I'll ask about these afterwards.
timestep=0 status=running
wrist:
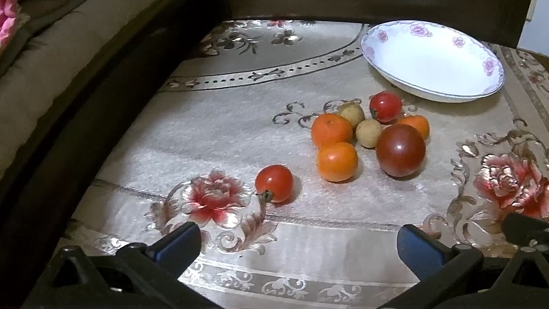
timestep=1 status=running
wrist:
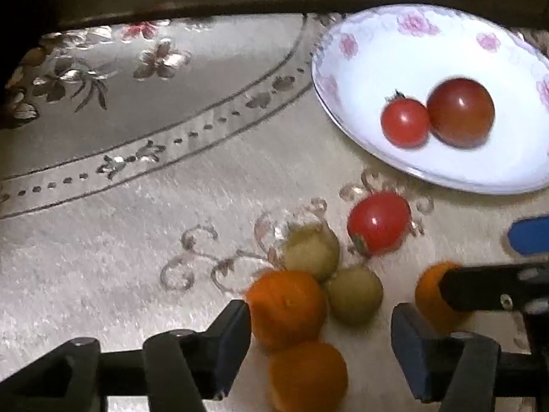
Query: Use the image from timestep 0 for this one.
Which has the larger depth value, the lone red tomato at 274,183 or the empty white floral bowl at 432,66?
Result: Farther: the empty white floral bowl
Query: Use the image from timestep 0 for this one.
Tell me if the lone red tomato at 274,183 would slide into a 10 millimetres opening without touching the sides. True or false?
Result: False
